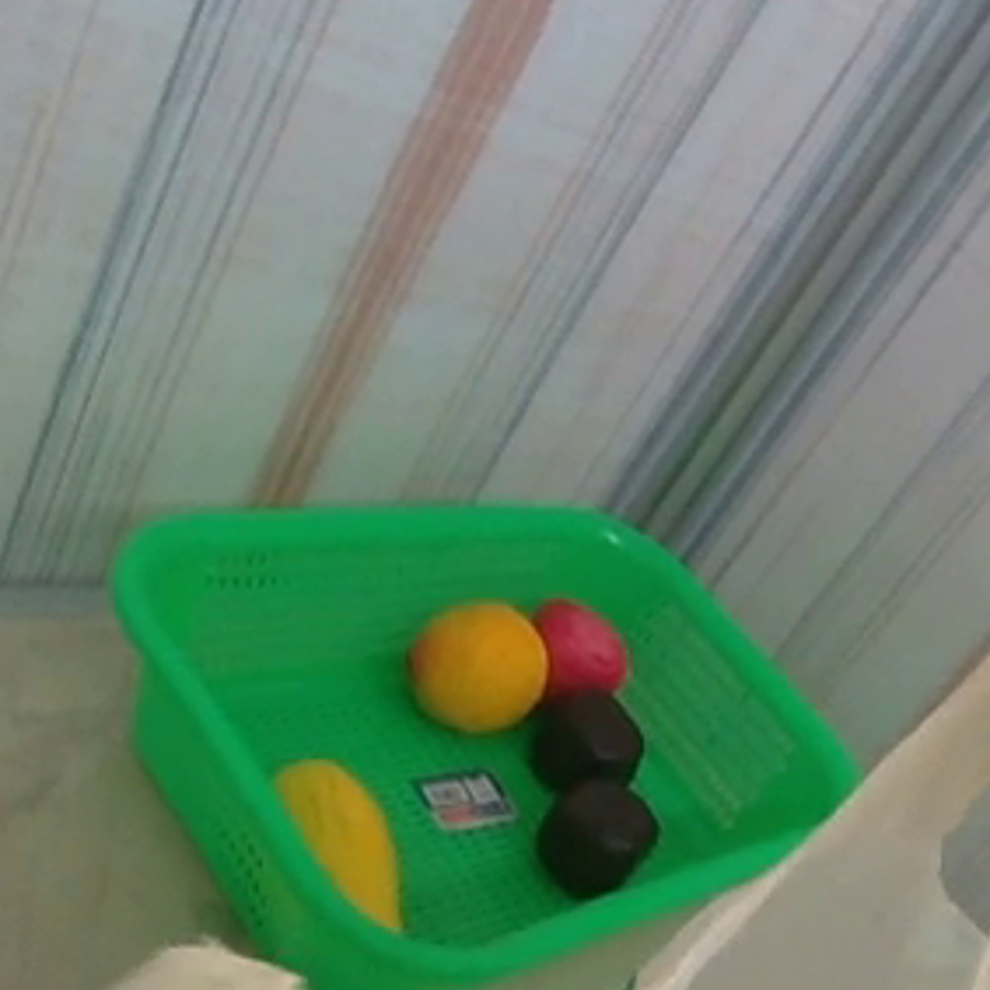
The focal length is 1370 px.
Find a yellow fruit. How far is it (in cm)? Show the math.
Pixel: (481, 655)
Endpoints: (432, 716), (529, 619)
Apparent span = sqrt((529 - 432)^2 + (716 - 619)^2) = 137 px
True span: about 7.4 cm
Distance = focal length * true span / apparent span = 1370 * 7.4 / 137 = 74.0 cm
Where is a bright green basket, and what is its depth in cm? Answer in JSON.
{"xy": [271, 627], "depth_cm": 69.3}
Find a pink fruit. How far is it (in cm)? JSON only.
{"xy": [582, 645], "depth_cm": 78.8}
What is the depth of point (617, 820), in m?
0.698
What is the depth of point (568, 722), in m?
0.755
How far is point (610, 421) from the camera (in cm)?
90.2
